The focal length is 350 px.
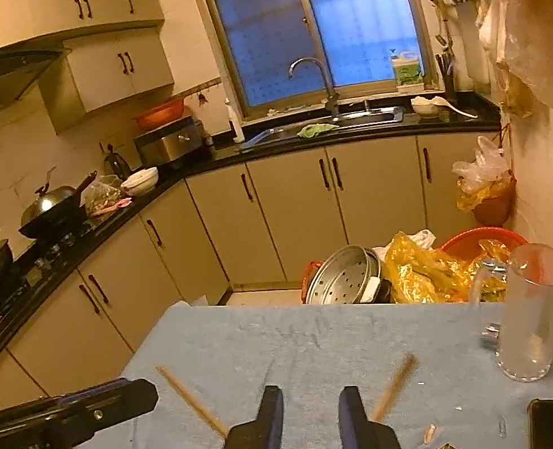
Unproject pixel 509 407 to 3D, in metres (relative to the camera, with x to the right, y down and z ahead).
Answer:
(0.261, 0.191, 0.282)

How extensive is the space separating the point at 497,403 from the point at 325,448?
20.7 cm

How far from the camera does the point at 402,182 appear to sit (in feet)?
4.391

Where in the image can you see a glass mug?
(534, 314)

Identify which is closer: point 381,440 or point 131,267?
point 381,440

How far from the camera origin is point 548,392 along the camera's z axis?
0.276 meters

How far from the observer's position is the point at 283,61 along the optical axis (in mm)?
1913

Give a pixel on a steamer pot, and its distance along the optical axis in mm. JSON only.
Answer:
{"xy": [345, 274], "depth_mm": 924}

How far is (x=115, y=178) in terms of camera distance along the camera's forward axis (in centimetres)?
155.8

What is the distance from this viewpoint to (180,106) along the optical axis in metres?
1.935

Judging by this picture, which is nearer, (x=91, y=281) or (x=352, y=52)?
(x=91, y=281)

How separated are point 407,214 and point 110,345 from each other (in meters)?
1.306

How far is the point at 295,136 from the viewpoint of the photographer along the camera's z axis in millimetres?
1493

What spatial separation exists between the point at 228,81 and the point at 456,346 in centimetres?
197.8

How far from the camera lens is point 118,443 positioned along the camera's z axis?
39.3 cm

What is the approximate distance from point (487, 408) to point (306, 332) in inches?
11.13

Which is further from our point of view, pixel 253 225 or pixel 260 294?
pixel 260 294

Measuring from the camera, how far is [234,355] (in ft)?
1.631

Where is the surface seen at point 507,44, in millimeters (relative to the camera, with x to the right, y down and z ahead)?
(334, -308, 399)
